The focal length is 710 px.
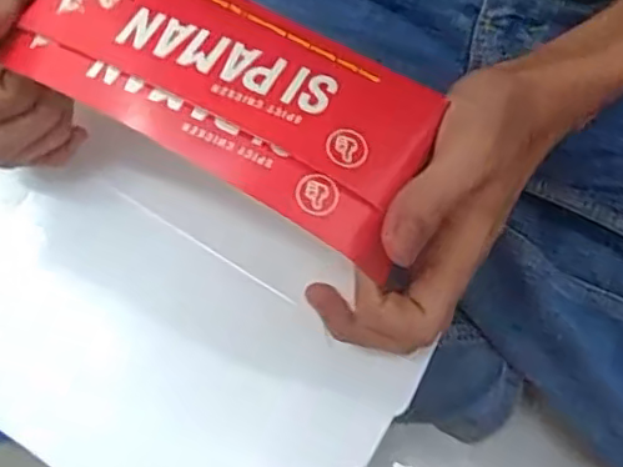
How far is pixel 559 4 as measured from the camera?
35.9cm

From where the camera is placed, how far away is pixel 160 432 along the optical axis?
13.96 inches

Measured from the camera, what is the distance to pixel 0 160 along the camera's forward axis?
1.114ft

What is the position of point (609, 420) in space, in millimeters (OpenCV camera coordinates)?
(155, 96, 371)

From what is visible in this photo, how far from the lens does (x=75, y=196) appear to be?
38.2 centimetres

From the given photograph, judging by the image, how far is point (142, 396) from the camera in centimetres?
36.0

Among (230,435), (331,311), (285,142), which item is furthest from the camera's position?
(230,435)

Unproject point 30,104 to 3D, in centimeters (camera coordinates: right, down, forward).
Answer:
(-12.4, -5.8, 32.0)

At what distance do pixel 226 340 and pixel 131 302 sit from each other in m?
0.052

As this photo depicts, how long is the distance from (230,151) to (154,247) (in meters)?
0.121

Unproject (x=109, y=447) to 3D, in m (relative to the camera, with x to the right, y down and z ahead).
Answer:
(-0.094, 0.099, 0.352)

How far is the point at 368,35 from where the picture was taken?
0.399 meters

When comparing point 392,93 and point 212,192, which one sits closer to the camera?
point 392,93

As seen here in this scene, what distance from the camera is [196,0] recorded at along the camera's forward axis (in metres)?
0.296

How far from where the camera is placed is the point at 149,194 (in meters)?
0.385

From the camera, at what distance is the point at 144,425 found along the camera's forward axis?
356 mm

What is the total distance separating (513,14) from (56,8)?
0.744ft

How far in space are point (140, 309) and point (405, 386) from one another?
0.139 m

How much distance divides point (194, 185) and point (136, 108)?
4.40 inches

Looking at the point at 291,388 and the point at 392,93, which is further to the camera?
the point at 291,388

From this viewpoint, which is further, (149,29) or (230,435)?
(230,435)

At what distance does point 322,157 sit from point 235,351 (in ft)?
0.433

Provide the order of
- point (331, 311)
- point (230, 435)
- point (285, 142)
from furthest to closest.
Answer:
1. point (230, 435)
2. point (331, 311)
3. point (285, 142)
